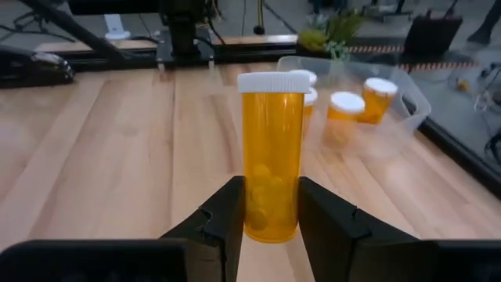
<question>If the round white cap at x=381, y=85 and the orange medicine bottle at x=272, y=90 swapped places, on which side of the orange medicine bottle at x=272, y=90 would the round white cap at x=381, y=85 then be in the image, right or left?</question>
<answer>left</answer>
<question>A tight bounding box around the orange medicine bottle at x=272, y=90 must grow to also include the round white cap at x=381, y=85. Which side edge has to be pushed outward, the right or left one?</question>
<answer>right</answer>
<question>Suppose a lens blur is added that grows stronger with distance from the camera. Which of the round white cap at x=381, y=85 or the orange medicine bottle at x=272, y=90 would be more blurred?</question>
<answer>the round white cap</answer>
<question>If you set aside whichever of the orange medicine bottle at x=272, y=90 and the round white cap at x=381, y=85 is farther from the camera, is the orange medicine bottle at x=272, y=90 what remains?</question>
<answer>yes</answer>
